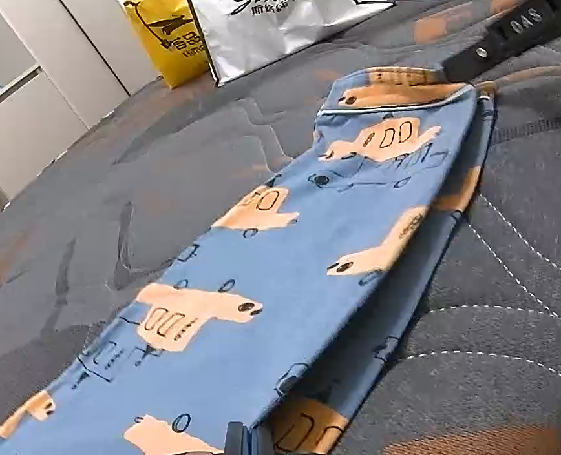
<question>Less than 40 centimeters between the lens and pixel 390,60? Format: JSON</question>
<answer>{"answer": false}</answer>
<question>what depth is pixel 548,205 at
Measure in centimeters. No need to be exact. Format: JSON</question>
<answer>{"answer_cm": 21}</answer>
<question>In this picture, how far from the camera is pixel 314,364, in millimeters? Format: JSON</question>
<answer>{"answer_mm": 192}</answer>
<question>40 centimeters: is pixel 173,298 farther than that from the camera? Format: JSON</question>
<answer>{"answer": false}</answer>
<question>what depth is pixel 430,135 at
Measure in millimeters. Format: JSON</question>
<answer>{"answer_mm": 284}</answer>
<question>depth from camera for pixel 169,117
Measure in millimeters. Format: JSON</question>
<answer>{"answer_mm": 874}</answer>
